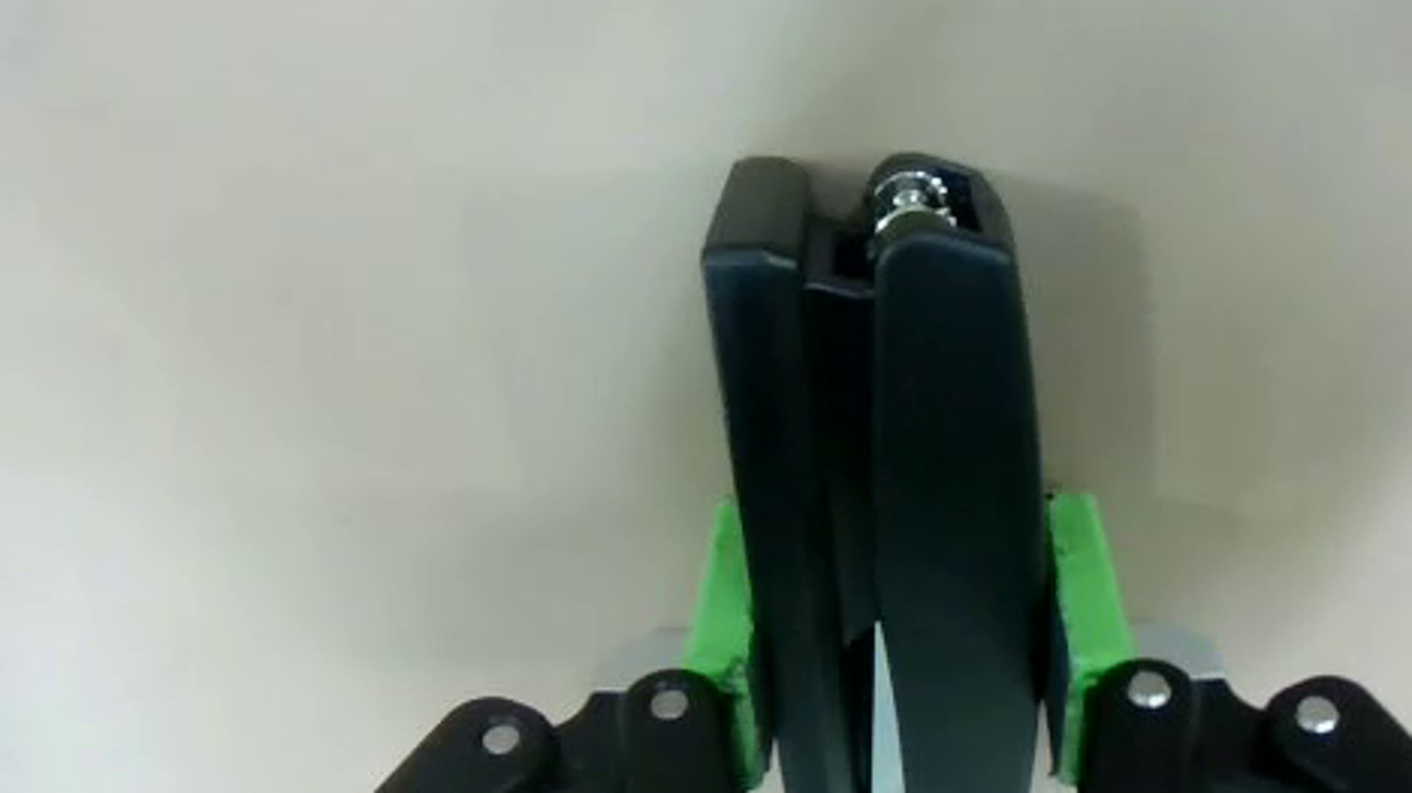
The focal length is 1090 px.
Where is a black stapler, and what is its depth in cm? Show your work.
Pixel: (882, 553)
Edge pixels: (747, 551), (1042, 507)
Span in the image = √((1042 - 747)² + (551 - 507)²) = 298 px
Physical span ≈ 3.4 cm
Distance = focal length · physical span / span in the image = 1090 · 3.4 / 298 = 12.4 cm
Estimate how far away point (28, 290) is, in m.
0.153
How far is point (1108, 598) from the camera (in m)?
0.118
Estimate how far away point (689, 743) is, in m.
0.097
